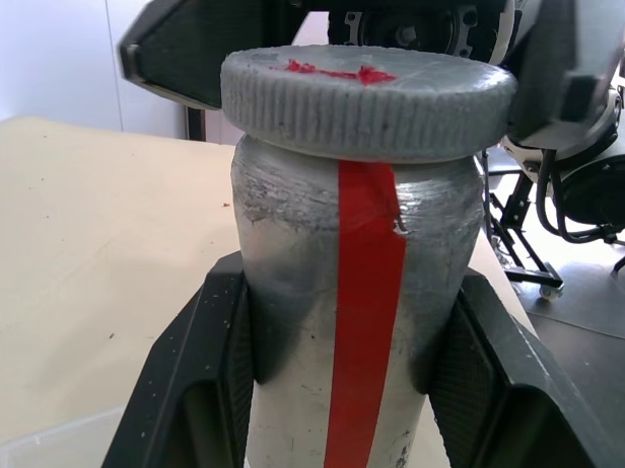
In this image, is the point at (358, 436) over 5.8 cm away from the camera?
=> yes
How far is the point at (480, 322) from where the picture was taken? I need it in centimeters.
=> 6.6 cm
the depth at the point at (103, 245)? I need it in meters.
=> 0.387 m
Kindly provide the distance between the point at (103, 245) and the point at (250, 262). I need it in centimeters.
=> 37.0 cm
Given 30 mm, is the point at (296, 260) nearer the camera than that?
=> no
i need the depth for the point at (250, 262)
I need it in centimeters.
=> 7.1 cm
